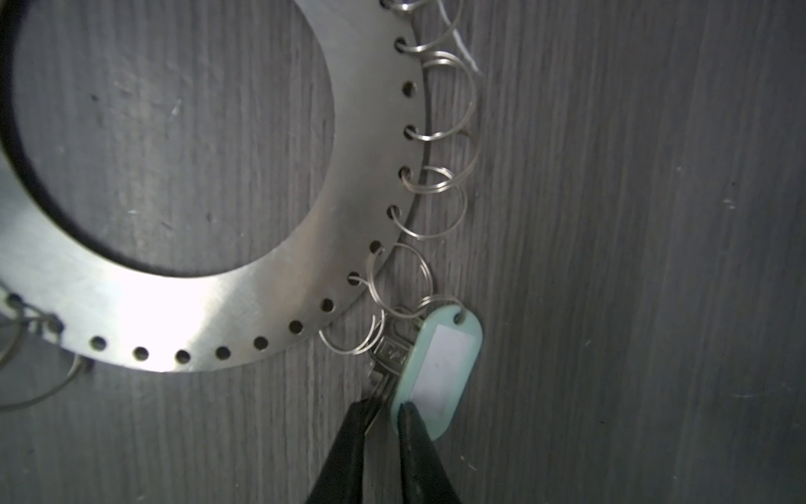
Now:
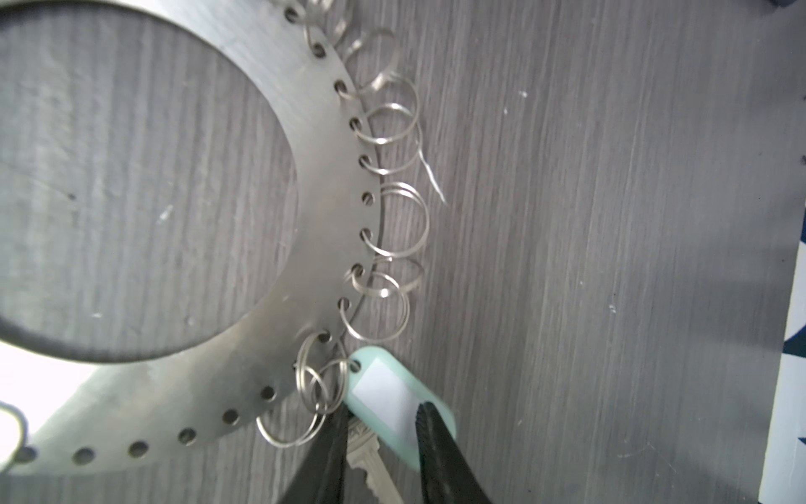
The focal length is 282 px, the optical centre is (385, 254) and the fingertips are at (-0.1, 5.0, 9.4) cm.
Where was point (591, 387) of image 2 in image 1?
[693, 307]
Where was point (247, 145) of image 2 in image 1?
[244, 25]
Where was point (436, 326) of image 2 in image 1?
[474, 225]
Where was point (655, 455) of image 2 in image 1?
[793, 399]
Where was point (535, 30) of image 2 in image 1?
out of view
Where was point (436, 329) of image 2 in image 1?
[474, 228]
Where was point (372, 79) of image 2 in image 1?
out of view
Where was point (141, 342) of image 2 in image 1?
[173, 238]
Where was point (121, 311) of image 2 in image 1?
[152, 207]
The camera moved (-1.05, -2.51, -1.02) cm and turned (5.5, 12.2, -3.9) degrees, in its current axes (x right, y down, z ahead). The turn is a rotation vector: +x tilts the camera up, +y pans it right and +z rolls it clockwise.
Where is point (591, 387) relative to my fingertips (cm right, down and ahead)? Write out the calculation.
Match in image 1: (693, 307)
Lens distortion: small, but non-square pixels can throw off triangulation
Depth ≈ 14.7 cm
Right of the camera ≈ 10.8 cm
Down from the camera ≈ 6.5 cm
From the fingertips = (right, down, depth) − fingertips = (10.8, 6.5, 14.7) − (-0.1, 5.0, 9.4) = (10.9, 1.5, 5.3) cm
Between the fingers? no
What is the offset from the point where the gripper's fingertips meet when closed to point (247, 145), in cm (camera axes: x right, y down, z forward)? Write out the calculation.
Match in image 1: (244, 25)
Lens distortion: small
Corrected for the turn = (244, 25) rotated by (-5.5, -12.2, 3.9) degrees = (191, 30)
Shift in y = 30 − 145 = -115 px
Pixels from centre = 30 − 254 = -224 px
Depth = (focal length × move down − pixels from centre × move ahead) ÷ shift = (282 × (-2.51) − (-224) × (-1.02)) ÷ (-115) = (-707.82 − 228.48) ÷ (-115) = -936.3 ÷ (-115) = 8.1 cm
Right of the camera = (x − centre x) × depth ÷ focal length = (247 − 385) × 8.1 ÷ 282 = -4.0 cm
Down from the camera = (y − centre y) × depth ÷ focal length = (145 − 254) × 8.1 ÷ 282 = -3.1 cm
From the fingertips = (right, down, depth) − fingertips = (-4.0, -3.1, 8.1) − (-0.1, 5.0, 9.4) = (-3.9, -8.1, -1.3) cm
Between the fingers? no
